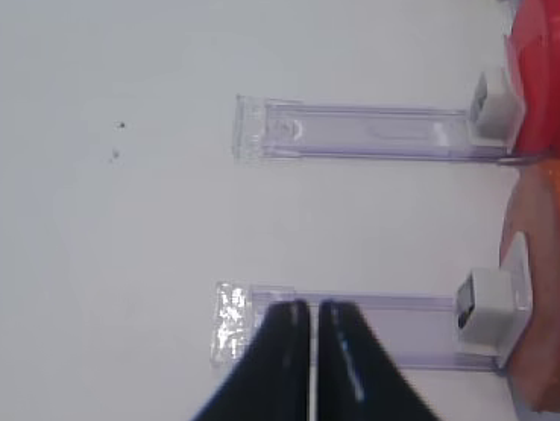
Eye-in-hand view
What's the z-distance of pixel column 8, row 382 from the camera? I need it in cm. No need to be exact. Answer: 33 cm
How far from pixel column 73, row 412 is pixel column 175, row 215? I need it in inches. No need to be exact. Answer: 4 in
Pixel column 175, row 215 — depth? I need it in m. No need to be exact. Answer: 0.36 m
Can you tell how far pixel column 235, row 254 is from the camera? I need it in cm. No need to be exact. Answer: 35 cm
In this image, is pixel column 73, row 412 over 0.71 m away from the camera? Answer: no
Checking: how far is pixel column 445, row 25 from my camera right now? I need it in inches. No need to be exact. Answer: 17 in
